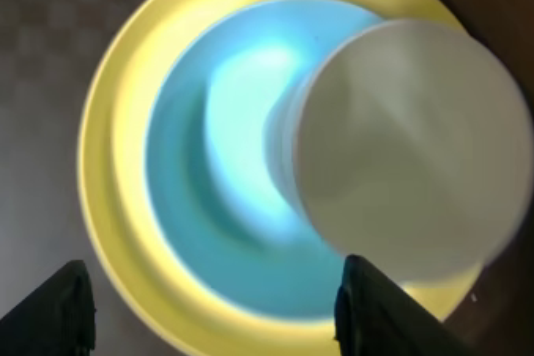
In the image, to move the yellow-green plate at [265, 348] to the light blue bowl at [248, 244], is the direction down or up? Up.
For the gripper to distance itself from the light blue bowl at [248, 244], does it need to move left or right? Left.
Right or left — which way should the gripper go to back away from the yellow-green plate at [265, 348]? Left.
